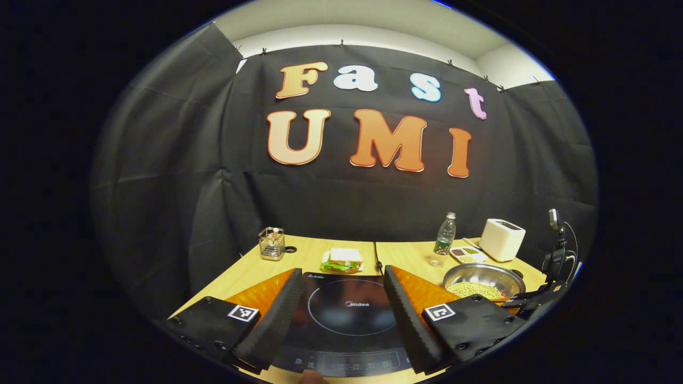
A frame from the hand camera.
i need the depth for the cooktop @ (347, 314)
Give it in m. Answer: Estimated at 0.254 metres.
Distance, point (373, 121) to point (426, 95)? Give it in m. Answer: Close to 0.398 metres.
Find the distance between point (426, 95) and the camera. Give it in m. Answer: Roughly 0.708 metres.
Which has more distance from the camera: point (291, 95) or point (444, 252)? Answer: Point (291, 95) is deeper.
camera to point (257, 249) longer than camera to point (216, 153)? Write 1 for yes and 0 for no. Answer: 0
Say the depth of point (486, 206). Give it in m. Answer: The depth is 0.791 metres.
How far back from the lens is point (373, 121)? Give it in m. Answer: Estimated at 0.734 metres.
